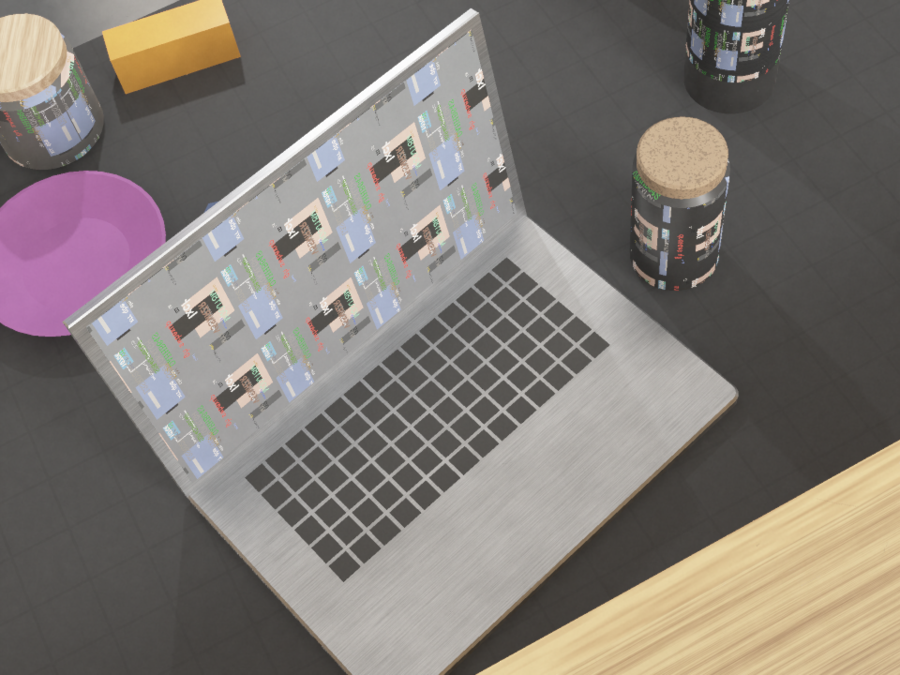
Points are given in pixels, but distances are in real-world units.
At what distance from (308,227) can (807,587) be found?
0.396m

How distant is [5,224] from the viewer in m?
1.150

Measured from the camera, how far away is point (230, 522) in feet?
3.303

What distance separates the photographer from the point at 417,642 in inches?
37.42

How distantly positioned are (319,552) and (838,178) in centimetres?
50.3

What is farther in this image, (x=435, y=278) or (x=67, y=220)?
(x=67, y=220)

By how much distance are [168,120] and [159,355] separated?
355 mm

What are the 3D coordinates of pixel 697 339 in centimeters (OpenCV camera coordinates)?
(18.5, 0.2, 105.8)

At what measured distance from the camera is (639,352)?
1.043m

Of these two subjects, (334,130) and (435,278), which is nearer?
(334,130)

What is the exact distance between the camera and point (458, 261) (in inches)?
42.80

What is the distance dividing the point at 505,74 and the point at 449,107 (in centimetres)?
23.3

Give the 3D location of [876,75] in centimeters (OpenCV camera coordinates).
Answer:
(35.1, -21.6, 116.3)

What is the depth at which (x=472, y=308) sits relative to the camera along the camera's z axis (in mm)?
1074

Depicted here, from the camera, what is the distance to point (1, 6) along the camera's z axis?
2.215 metres

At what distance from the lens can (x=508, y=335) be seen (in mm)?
1060

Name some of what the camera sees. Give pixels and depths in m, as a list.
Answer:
- jar (678,202): 0.977 m

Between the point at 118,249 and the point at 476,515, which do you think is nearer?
the point at 476,515
